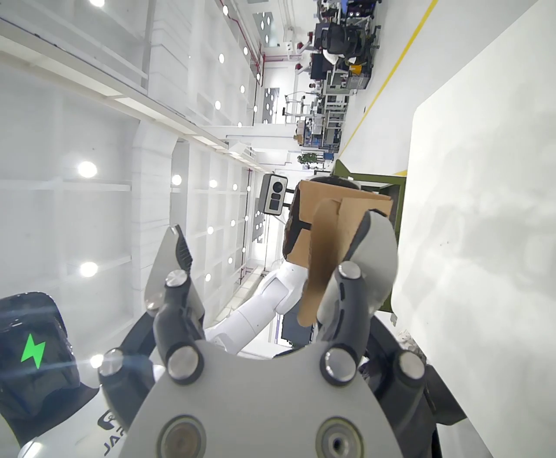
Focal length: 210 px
### In terms of distance to the camera, which is greater: the point at (68, 159) or the point at (284, 70)?
point at (284, 70)

### Tell me which of the point at (211, 10) and the point at (77, 411) sits nearer to the lens.
point at (77, 411)

### depth from camera for the point at (131, 191)
(in meters) Just the number.
3.86

### Let me know the depth of the point at (256, 23). (in meters) Just the number.
5.09

### What depth would a depth sensor at the camera report for the point at (243, 25)? (in meters) Just the number.
4.89

